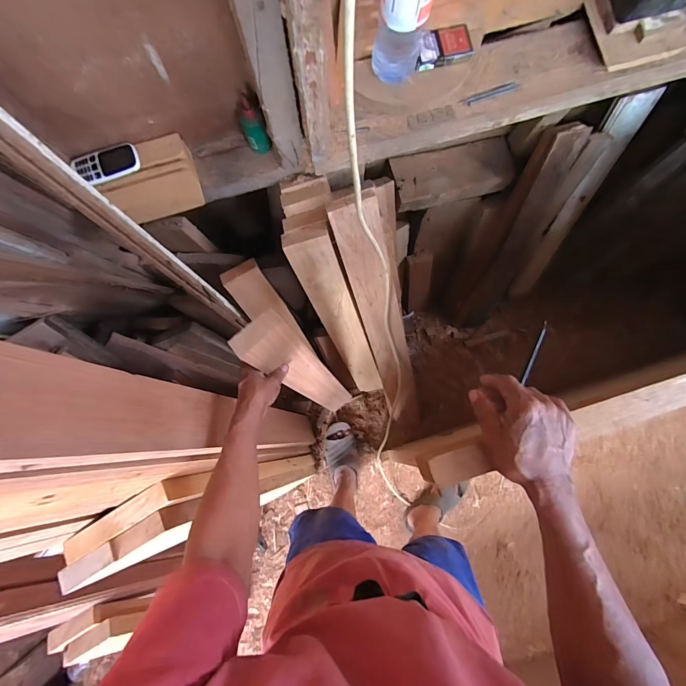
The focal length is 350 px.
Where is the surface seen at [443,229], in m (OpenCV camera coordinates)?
(0.306, -0.345, 1.054)

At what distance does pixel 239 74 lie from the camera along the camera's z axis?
0.512 meters

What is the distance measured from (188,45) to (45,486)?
1.817 ft

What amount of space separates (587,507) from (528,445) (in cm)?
128.5

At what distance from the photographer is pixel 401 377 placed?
990 mm

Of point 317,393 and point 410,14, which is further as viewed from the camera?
point 317,393

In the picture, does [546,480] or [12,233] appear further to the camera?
[12,233]

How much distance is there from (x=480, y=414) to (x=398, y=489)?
3.144 feet

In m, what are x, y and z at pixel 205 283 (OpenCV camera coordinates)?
(-0.280, -0.121, 0.704)

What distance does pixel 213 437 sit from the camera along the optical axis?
58.3 centimetres

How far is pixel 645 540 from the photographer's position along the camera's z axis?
1249 millimetres

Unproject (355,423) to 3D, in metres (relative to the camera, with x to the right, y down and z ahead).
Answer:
(0.046, 0.301, 1.296)

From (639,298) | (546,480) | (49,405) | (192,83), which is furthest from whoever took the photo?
(639,298)

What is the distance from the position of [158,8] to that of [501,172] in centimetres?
76.6

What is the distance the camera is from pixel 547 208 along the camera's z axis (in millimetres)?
923

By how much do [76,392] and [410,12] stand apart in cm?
59.8

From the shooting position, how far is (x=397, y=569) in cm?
49.6

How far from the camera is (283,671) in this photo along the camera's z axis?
0.277 meters

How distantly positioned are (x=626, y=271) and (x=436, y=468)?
1185 millimetres

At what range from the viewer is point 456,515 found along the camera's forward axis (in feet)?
4.206

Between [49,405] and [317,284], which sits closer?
[49,405]

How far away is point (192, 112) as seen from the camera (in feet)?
1.849

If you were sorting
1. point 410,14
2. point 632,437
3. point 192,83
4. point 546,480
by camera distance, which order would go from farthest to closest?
point 632,437 > point 192,83 > point 410,14 > point 546,480
